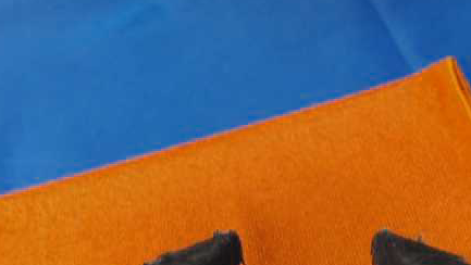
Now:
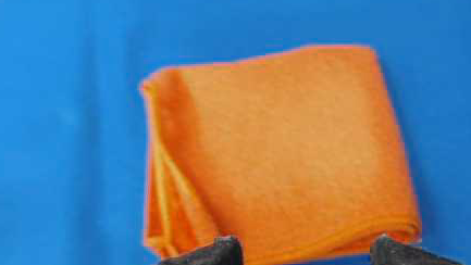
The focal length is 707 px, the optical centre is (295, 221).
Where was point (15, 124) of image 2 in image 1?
out of view
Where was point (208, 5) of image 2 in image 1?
[86, 102]
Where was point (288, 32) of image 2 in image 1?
[177, 123]
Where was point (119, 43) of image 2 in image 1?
out of view
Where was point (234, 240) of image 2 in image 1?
on the gripper
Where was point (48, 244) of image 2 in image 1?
out of view
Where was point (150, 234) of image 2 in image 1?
out of view
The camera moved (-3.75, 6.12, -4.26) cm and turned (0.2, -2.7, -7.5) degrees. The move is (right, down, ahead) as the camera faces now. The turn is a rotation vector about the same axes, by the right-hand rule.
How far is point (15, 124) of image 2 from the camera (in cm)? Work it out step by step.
Match in image 1: out of view, so can't triangulate
Estimated depth ≈ 42.9 cm
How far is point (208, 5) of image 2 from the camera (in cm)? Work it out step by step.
Match in image 1: (86, 102)
Lens distortion: small
Corrected for the turn = (86, 102) rotated by (-0.2, 2.7, 7.5) degrees = (139, 82)
Parallax in y = 82 - 5 = 77 px
Pixels from centre = 82 - 221 = -139 px
Depth = (focal length · move down - pixels from centre · move ahead) / parallax = (707 · 6.12 - (-139) · (-4.26)) / 77 = (4326.84 - 592.14) / 77 = 3734.7 / 77 = 48.5 cm
